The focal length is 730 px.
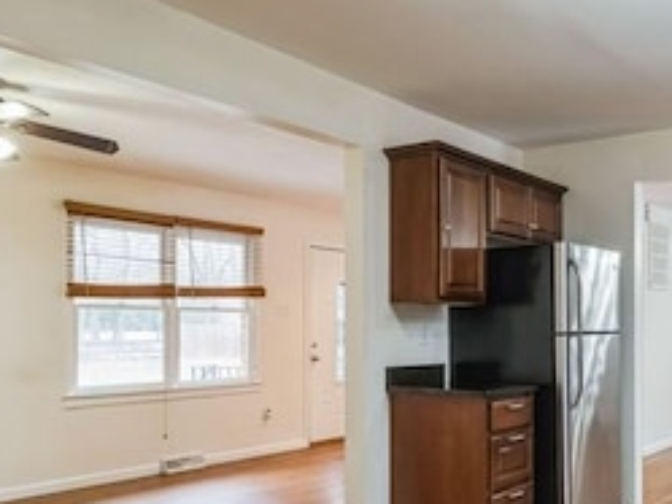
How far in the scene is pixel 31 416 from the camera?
20.7 feet

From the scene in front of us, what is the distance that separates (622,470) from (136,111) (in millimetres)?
3688

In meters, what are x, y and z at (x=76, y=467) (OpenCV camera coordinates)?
(-1.98, 1.78, 6.49)

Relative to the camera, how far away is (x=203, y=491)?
20.0 feet

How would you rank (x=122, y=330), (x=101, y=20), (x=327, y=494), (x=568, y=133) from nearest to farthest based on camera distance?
(x=101, y=20) → (x=568, y=133) → (x=327, y=494) → (x=122, y=330)

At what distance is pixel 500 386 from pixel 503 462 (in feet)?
1.62

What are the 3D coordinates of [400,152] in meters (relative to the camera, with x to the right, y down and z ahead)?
(0.39, -0.53, 4.12)

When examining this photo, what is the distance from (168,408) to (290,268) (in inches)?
75.9

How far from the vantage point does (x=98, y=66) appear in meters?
3.12

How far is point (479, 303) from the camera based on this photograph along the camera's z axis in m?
4.28

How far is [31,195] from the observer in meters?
6.47

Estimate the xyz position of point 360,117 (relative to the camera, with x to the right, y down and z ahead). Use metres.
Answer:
(0.18, -0.70, 4.11)

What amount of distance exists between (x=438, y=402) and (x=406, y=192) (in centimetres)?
116

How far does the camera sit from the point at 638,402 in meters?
4.45

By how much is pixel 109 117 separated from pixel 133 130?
12.5 inches

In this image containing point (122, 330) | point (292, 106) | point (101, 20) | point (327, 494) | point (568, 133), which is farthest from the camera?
point (122, 330)

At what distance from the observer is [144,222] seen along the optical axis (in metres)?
6.99

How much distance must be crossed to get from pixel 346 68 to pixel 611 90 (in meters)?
1.39

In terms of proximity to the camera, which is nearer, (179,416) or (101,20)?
(101,20)

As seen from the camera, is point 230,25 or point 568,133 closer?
point 230,25

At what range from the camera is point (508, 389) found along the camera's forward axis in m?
3.86

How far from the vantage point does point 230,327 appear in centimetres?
762

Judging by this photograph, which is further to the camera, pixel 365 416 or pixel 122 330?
pixel 122 330
